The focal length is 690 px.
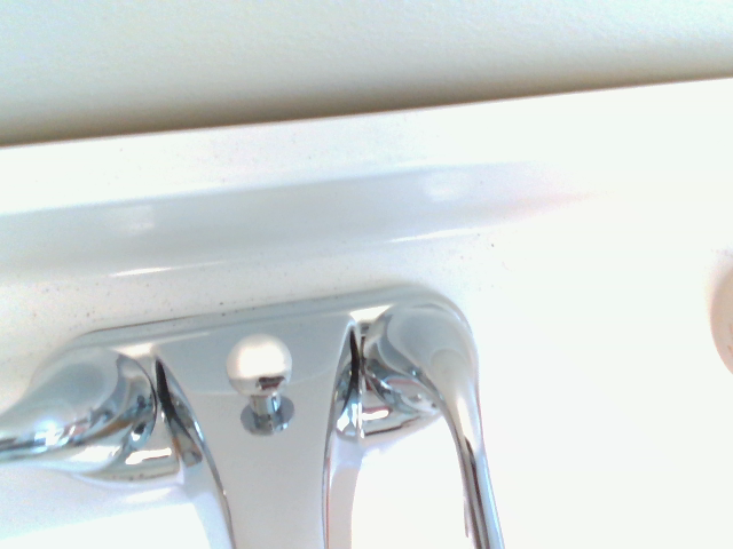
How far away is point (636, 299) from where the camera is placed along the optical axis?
0.786ft

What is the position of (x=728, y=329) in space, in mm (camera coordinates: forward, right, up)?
(241, 125, -19)

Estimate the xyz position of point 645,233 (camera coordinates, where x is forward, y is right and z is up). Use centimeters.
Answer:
(24.0, 9.6, 1.5)

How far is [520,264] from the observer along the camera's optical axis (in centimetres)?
23.3

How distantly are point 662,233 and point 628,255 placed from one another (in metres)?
0.01

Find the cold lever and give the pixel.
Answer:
(441,390)

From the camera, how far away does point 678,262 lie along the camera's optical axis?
0.24 m

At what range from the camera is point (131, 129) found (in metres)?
0.22

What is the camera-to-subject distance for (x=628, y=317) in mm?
239

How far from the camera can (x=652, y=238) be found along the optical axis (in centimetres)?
24.1

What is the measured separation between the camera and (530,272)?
0.23 meters

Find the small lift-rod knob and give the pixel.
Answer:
[260,364]

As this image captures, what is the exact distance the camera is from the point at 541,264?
9.20 inches
